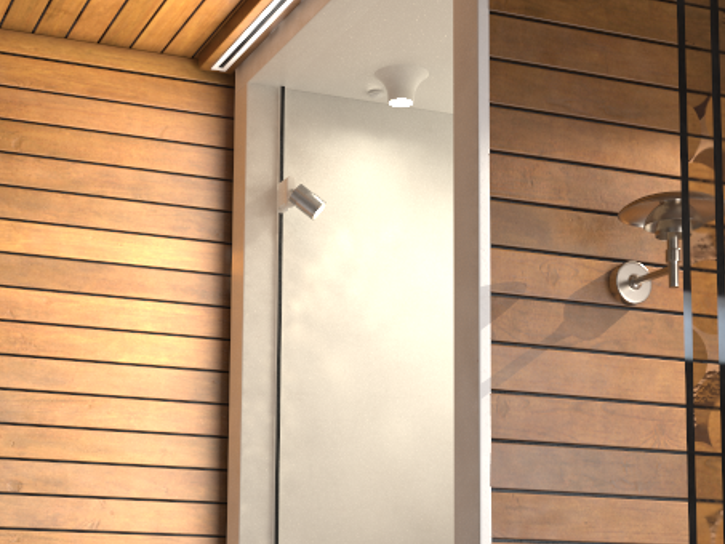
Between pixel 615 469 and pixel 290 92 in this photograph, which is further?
pixel 290 92

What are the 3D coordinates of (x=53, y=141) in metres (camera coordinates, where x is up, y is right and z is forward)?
(0.52, -1.23, 5.64)

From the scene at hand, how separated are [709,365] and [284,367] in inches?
170

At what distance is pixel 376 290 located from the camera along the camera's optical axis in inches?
232

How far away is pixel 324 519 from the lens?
558cm

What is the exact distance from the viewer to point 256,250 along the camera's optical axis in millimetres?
5711

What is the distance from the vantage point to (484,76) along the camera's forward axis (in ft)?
13.3

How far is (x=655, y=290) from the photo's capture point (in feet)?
13.6

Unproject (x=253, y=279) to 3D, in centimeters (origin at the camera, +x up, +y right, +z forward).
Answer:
(-3, -43, 568)

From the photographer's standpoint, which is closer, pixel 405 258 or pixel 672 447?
pixel 672 447

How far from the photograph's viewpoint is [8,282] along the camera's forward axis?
17.8 ft

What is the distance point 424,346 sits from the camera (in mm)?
5939

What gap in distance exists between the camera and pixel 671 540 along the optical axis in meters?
4.00

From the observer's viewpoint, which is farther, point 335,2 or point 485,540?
point 335,2

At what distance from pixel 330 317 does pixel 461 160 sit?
1.81m

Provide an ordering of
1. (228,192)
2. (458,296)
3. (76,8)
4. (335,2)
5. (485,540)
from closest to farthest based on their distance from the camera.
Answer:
(485,540), (458,296), (335,2), (76,8), (228,192)

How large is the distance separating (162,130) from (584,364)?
2.48 meters

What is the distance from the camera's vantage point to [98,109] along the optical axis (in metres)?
5.75

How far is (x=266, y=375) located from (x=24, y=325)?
97 centimetres

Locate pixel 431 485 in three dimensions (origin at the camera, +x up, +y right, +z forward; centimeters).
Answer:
(-88, 28, 581)

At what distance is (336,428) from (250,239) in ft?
2.73

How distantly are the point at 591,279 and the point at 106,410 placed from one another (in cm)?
222

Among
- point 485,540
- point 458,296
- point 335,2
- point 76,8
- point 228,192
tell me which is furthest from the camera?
point 228,192
